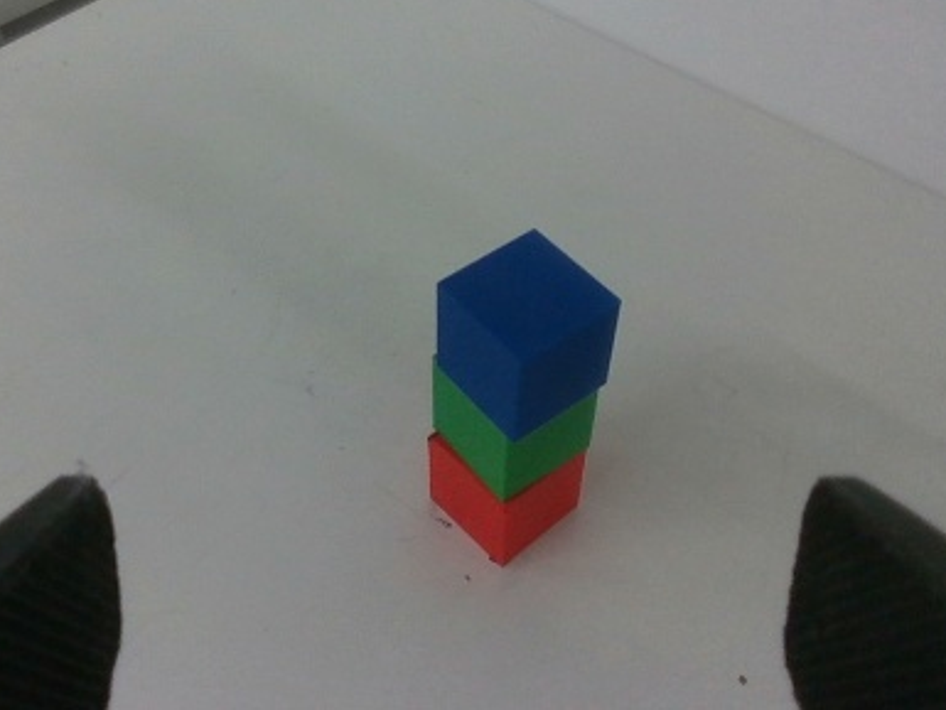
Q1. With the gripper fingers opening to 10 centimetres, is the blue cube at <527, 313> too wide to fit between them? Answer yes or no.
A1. no

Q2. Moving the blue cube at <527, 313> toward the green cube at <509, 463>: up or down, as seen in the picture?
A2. down

